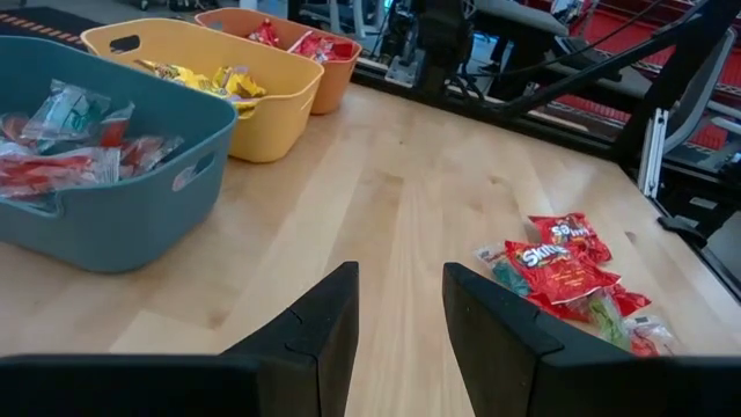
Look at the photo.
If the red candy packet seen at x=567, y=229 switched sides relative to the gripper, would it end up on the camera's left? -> yes
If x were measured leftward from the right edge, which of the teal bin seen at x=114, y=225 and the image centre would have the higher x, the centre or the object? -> the object
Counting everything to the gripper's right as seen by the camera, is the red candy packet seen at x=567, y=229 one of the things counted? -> yes
